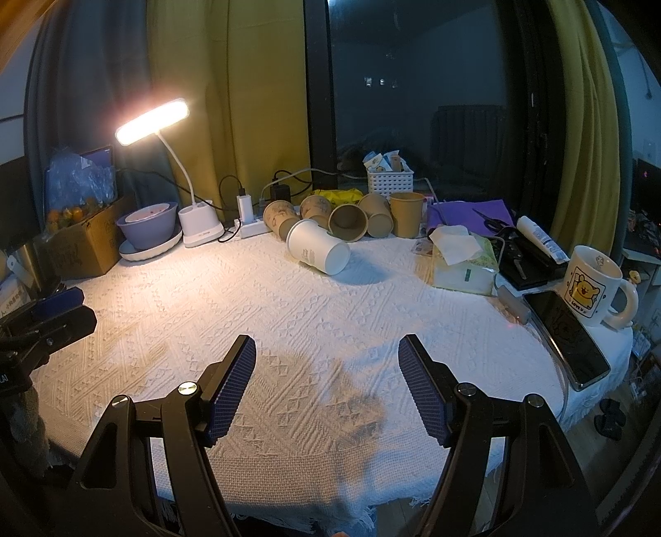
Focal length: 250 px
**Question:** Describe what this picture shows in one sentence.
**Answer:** A table with a pale textured cloth stands by a dark window, holding a glowing lamp, several cups, tissues, a phone and a bear mug, with black gripper jaws in the foreground.

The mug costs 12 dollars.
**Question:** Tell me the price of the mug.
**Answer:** 12 dollars

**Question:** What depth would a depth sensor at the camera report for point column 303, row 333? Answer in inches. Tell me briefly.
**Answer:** Approximately 11in.

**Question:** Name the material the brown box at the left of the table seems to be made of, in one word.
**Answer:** Cardboard

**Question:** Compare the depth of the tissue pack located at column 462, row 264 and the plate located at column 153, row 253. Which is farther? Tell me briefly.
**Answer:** I'd go with the plate.

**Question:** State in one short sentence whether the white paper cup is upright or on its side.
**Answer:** The white paper cup is lying on its side.

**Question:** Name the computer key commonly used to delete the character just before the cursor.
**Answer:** The Backspace key

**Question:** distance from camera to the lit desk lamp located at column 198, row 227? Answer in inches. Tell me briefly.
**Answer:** Close to 21in.

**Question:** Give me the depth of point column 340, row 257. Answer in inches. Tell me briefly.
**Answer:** Roughly 15in from the viewpoint.

